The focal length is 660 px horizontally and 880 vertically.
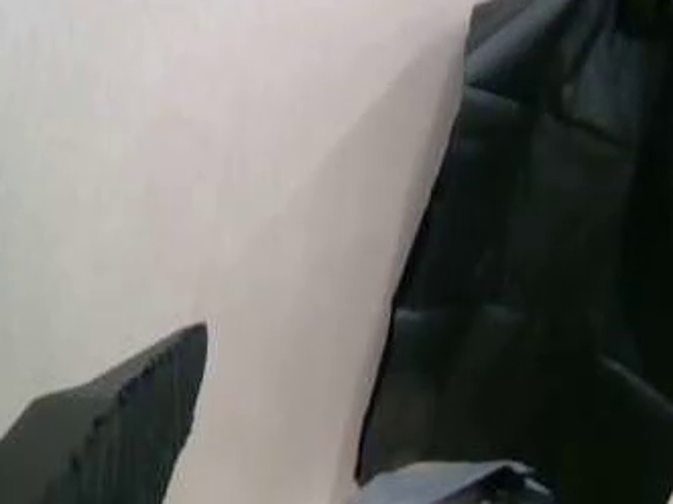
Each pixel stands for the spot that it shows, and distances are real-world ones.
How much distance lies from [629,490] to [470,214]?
23.6 centimetres

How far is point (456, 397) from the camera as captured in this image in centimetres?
53.3

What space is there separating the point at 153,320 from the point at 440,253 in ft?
0.749

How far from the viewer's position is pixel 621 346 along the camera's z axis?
51.8 centimetres

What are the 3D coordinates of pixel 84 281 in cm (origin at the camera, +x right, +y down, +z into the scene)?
(-18.6, 1.8, 51.6)

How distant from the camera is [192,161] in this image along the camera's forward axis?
0.498 metres

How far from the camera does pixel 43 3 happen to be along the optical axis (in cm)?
46.8

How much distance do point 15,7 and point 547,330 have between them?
0.427 meters

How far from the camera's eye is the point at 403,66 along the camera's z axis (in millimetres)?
491

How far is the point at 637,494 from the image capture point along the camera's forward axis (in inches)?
20.30

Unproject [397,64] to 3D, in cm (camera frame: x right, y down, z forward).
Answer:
(4.7, -10.1, 49.0)

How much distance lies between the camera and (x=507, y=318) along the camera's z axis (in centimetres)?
52.9

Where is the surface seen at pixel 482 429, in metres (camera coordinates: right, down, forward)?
(0.131, 0.118, 0.559)

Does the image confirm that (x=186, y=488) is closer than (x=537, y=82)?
No

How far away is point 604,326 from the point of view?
0.524 m

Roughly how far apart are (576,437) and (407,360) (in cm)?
18.0

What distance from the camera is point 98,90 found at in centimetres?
48.3

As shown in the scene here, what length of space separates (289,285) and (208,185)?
83mm

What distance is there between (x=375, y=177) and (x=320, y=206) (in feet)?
0.148
